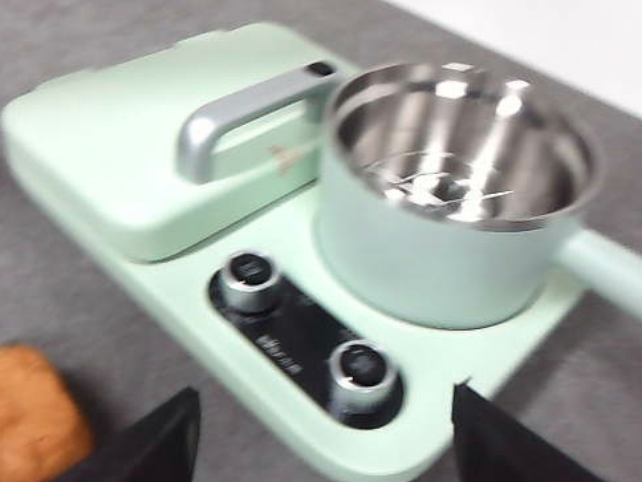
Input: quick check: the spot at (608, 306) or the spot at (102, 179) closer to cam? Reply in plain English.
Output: Between the spot at (608, 306) and the spot at (102, 179), the one that comes first in depth is the spot at (102, 179).
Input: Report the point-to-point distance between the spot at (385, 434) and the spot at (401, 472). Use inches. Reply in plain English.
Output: The straight-line distance between the spot at (385, 434) and the spot at (401, 472) is 0.7 inches.
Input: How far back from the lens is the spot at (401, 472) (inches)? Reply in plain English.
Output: In camera coordinates, the spot at (401, 472) has a depth of 11.2 inches.
